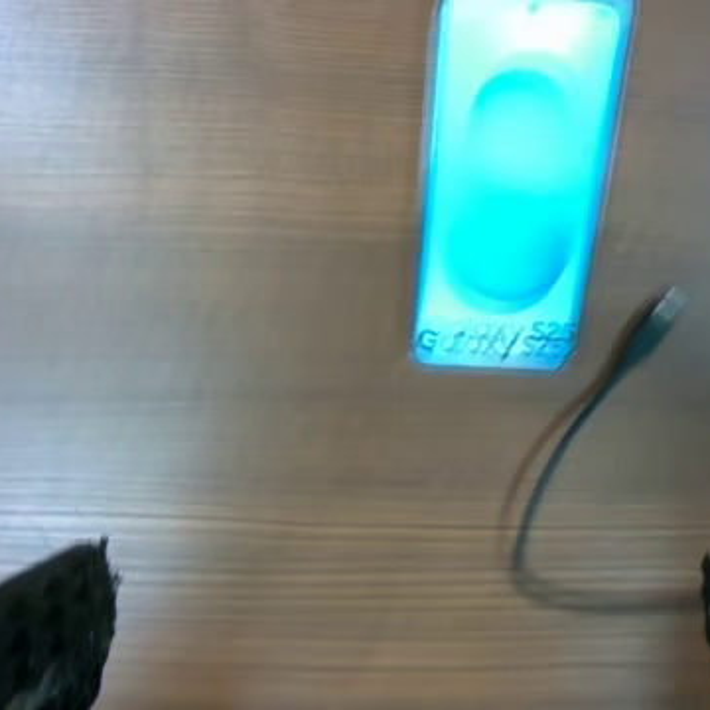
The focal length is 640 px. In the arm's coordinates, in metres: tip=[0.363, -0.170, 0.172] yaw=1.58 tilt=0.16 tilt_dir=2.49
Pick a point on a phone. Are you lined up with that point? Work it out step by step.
Phone: at (529, 56)
Spot straight below the gripper: (377, 295)
Error right in the picture ≈ 0.056 m
Error up in the picture ≈ 0.091 m
Picture right, in the arm's axes = (cos(yaw), sin(yaw)) = (cos(1.58), sin(1.58)) = (-0.009, 1.000)
Picture up, in the arm's axes = (-sin(yaw), cos(yaw)) = (-1.000, -0.009)
Move = error right × picture right + error up × picture up = 0.056 × (-0.009, 1.000) + 0.091 × (-1.000, -0.009) = (-0.092, 0.055) m
Goal = tip + move = (0.363, -0.170) + (-0.092, 0.055) = (0.271, -0.115) m
Length of the move = √((-0.092)² + 0.055²) = 0.107 m
Lined up (within 0.02 m)? 0.107 ≥ 0.02, so no
